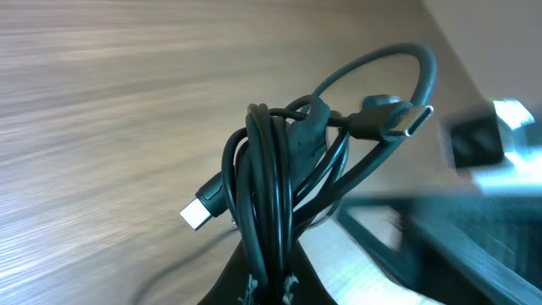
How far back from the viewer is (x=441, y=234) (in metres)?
0.106

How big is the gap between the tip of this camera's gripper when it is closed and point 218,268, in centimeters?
22.3

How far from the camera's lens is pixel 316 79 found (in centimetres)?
45.2

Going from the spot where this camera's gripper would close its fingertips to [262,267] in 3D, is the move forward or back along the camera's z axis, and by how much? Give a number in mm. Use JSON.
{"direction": "back", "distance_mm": 21}

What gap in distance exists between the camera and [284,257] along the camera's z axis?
77 millimetres

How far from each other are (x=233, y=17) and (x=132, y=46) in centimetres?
16.1

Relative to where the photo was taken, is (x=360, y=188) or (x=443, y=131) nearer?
(x=360, y=188)

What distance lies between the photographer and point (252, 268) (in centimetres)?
7.4

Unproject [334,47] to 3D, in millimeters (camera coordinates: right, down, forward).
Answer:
(114, -192, 499)

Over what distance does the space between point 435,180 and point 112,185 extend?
50.7 cm

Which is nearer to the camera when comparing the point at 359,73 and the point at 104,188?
the point at 104,188

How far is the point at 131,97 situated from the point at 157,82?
3.7cm

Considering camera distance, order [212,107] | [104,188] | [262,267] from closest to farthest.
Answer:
[262,267] < [104,188] < [212,107]

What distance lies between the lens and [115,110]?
0.994 feet

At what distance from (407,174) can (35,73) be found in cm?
52.6

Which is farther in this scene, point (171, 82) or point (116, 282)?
point (171, 82)

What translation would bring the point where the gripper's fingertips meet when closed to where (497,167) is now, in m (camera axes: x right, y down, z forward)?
(0.140, -0.025, 0.072)

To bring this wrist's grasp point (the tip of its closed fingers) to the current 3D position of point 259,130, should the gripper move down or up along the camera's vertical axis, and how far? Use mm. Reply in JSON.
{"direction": "up", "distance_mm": 41}

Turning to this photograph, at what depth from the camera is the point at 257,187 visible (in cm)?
8.0

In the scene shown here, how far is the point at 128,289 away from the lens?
254 mm

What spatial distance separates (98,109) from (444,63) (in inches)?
28.51

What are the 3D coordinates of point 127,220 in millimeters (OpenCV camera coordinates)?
(-144, 67, 272)

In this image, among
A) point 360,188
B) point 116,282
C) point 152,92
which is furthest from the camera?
point 360,188

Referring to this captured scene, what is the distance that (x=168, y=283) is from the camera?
268mm

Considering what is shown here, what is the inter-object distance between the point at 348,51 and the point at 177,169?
0.385 meters

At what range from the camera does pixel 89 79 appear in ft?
0.994

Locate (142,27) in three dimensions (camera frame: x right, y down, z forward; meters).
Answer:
(-0.166, -0.163, 0.352)
